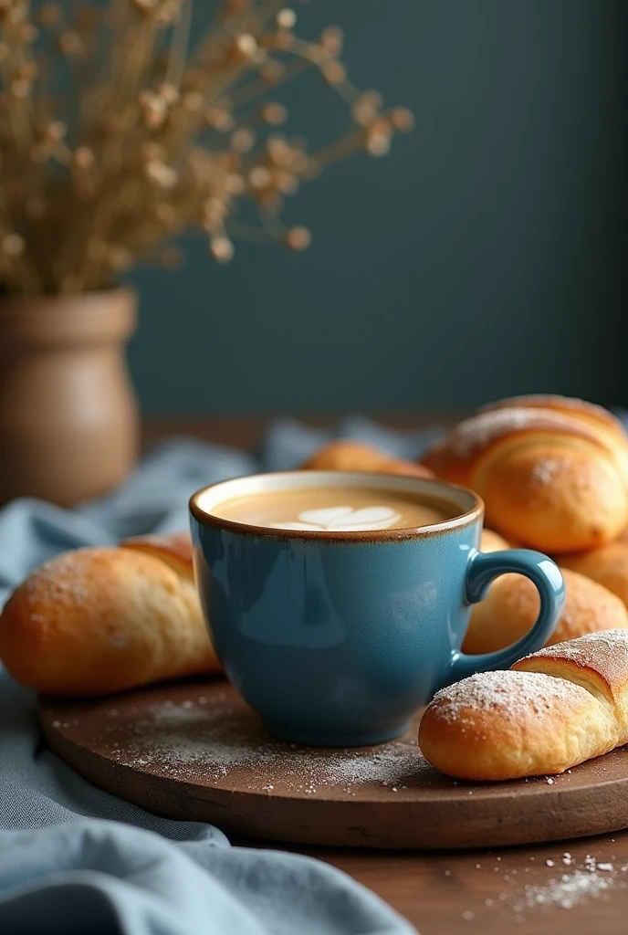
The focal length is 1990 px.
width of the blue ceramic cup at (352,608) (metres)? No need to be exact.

0.11 metres

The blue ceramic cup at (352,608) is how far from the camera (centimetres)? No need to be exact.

60 centimetres

